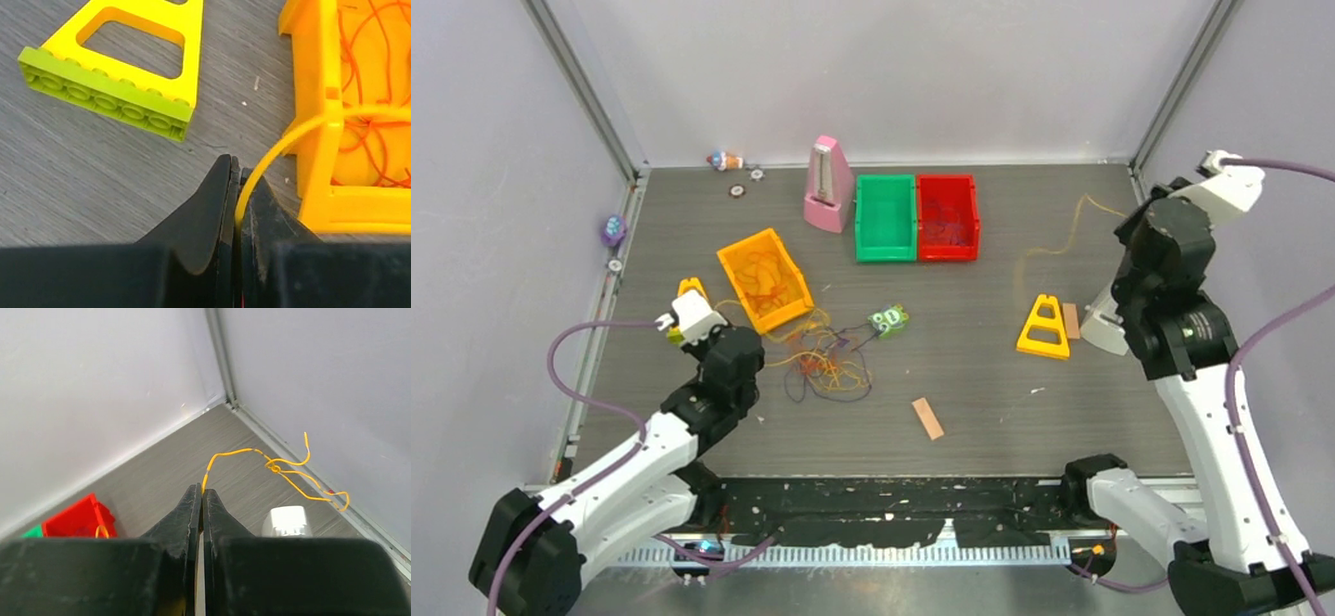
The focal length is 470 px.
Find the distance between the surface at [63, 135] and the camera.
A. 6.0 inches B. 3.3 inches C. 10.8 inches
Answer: C. 10.8 inches
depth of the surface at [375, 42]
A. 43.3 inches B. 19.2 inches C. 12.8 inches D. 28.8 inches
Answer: C. 12.8 inches
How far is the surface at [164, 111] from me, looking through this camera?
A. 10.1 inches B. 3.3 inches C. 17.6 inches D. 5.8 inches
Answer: A. 10.1 inches
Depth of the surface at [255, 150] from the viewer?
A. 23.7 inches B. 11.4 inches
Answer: B. 11.4 inches
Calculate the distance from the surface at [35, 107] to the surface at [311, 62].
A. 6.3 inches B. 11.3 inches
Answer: A. 6.3 inches
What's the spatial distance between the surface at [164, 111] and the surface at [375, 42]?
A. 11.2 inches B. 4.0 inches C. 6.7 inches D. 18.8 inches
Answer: C. 6.7 inches
